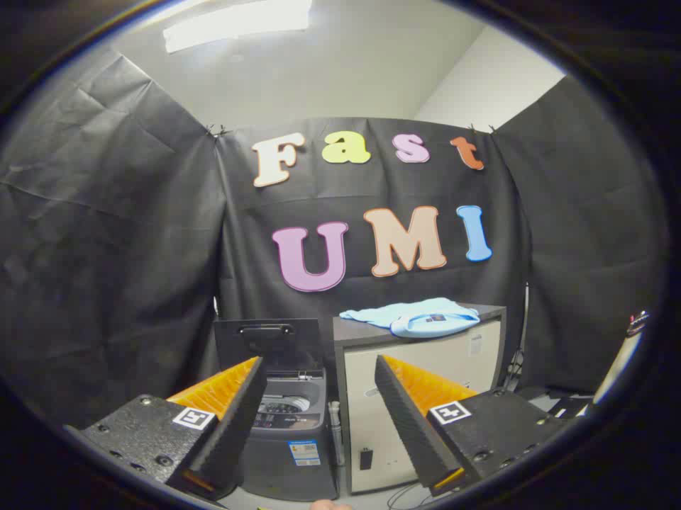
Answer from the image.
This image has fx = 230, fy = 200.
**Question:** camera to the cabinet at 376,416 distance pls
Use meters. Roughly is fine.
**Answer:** ~0.35 meters

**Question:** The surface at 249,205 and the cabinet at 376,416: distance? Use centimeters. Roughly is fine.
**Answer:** ~96 centimeters

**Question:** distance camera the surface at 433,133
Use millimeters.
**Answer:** ~987 millimeters

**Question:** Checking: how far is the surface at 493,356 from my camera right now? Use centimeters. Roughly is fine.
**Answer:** ~36 centimeters

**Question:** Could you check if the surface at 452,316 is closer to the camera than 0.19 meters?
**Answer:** No

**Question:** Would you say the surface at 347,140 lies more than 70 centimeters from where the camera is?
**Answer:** Yes

